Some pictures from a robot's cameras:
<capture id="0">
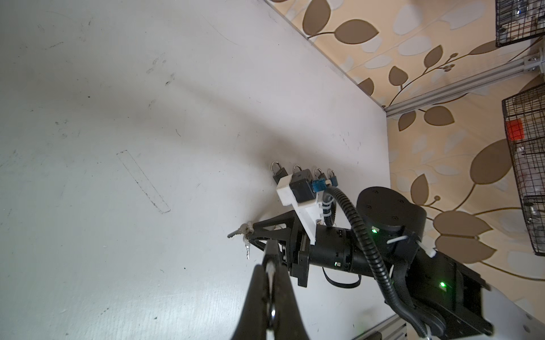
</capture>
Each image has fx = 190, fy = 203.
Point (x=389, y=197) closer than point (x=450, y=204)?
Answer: Yes
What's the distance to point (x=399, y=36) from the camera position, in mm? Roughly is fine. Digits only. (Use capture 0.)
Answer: 525
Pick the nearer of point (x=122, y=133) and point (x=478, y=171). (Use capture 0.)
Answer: point (x=122, y=133)
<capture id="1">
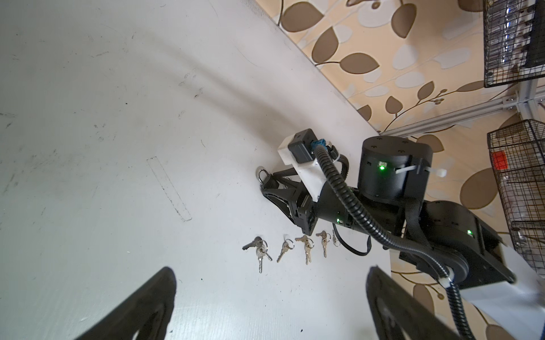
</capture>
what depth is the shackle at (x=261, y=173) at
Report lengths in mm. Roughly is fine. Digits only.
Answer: 358
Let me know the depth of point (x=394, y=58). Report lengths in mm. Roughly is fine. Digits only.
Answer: 546
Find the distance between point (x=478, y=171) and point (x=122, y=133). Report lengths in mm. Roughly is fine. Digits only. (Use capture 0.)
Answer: 931
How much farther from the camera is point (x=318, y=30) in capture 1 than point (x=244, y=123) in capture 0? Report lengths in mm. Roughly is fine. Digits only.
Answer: 140
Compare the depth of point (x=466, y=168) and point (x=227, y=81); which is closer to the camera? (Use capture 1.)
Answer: point (x=227, y=81)
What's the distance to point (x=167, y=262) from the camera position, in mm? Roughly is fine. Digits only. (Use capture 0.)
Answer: 250
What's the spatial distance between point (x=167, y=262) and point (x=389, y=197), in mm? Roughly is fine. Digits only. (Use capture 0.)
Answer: 292
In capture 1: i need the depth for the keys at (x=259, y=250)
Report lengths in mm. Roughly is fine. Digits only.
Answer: 326
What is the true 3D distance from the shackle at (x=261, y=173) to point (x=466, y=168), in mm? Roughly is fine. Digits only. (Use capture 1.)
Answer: 779
